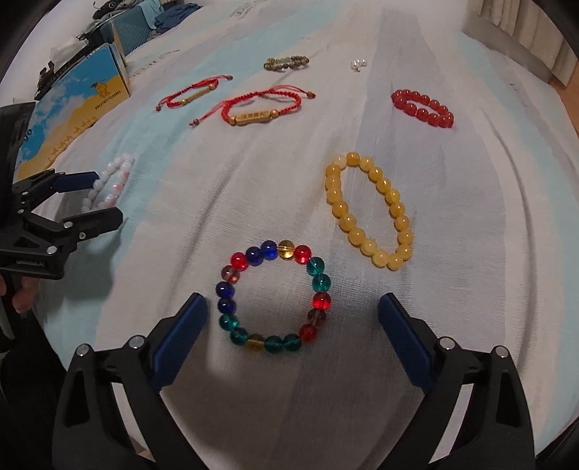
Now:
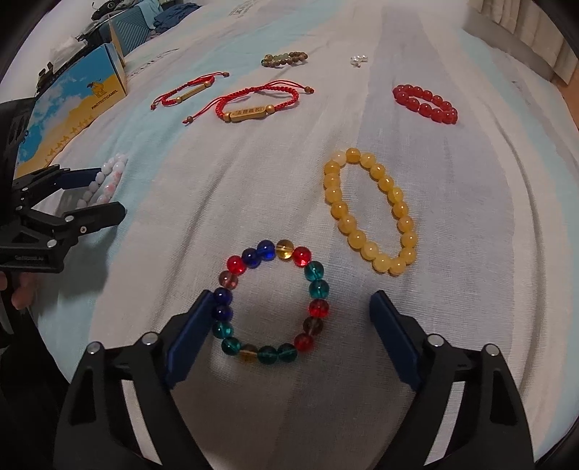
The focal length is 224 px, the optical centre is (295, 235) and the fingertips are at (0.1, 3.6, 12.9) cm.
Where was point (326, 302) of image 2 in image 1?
[328, 295]
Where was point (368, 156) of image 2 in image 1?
[367, 159]
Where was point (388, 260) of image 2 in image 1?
[386, 256]
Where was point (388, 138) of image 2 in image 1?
[386, 142]
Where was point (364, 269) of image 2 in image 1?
[364, 264]
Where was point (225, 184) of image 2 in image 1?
[232, 185]
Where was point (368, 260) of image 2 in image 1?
[367, 256]
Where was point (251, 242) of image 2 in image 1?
[257, 239]
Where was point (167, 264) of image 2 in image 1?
[175, 261]
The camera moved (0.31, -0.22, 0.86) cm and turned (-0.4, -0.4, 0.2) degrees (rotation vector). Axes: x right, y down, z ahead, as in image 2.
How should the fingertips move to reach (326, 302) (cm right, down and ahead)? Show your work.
Match in image 1: (328, 295)
Lens distortion: small
With the camera's turn undone = (328, 295) rotated by (0.4, 0.4, -0.2) degrees = (330, 293)
Parallax in y = 293 - 302 = -9 px, too small to triangulate
Depth by eye ~ 10.5 cm
Right of the camera ~ 1.5 cm
Down from the camera ~ 3.3 cm
Offset = (right, down, depth) - fingertips = (1.5, 3.3, 10.5) - (0.1, 3.6, 12.9) = (1.4, -0.3, -2.4) cm
If I closed now, would that point be between the fingertips? yes
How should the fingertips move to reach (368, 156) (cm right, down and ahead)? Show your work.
Match in image 1: (367, 159)
Lens distortion: small
With the camera's turn undone = (367, 159) rotated by (0.4, 0.4, -0.2) degrees = (369, 157)
Parallax in x = 369 - 368 = 1 px, too small to triangulate
Depth by eye ~ 13.3 cm
Right of the camera ~ 4.8 cm
Down from the camera ~ -5.1 cm
Offset = (right, down, depth) - fingertips = (4.8, -5.1, 13.3) - (0.1, 3.6, 12.9) = (4.7, -8.7, 0.4) cm
If I closed now, would that point be between the fingertips? no
